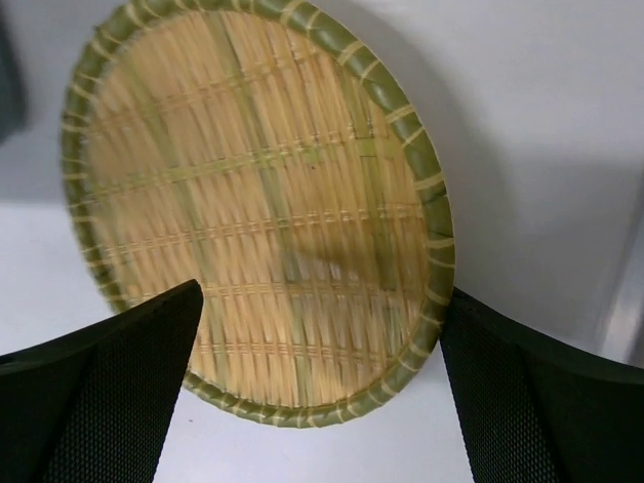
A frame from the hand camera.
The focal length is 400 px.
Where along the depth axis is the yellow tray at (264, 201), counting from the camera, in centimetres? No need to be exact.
The depth is 16 cm.
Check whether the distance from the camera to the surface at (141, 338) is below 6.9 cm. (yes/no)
No
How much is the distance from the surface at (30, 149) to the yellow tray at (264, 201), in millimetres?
Best guess: 155 mm.
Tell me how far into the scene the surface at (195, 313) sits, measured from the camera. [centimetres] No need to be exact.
It's 15 cm away.
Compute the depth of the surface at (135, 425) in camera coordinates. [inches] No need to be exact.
Estimated at 4 in.
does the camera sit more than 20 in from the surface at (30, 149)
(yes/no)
No
